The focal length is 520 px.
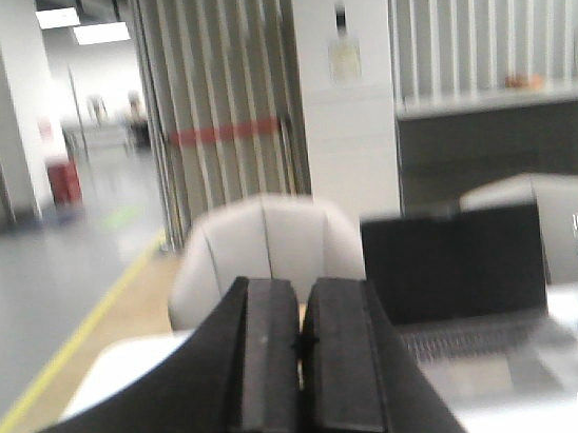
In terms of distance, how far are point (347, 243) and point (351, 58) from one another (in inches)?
92.68

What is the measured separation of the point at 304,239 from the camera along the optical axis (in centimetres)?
125.0

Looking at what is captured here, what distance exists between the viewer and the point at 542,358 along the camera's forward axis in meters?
0.762

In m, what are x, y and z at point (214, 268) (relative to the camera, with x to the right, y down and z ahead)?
(-0.175, 0.121, 1.226)

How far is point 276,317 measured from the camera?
10.3 cm

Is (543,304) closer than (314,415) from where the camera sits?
No

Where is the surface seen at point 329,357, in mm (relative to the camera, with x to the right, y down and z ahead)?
(7, 24, 88)

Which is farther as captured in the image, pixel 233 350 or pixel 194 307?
pixel 194 307

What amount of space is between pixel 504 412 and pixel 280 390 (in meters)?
0.697

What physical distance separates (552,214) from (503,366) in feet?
1.839

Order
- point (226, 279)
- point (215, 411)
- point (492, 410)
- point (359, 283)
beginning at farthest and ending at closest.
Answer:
point (226, 279)
point (492, 410)
point (359, 283)
point (215, 411)

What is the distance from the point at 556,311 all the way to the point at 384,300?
1.005 feet

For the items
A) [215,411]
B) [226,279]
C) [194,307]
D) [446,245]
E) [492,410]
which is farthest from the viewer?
[226,279]

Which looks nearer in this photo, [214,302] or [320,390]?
[320,390]

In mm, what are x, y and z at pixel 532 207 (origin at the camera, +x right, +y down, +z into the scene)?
(410, -16, 866)

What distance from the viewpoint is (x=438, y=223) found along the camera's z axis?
34.17 inches

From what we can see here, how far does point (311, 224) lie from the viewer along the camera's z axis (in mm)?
1252

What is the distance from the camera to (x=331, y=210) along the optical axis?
50.22 inches

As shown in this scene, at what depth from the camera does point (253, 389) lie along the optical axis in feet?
0.270

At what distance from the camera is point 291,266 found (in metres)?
1.261

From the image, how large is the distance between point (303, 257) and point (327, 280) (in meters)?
1.138

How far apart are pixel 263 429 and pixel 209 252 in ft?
3.829

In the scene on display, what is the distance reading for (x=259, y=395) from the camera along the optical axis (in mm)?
81
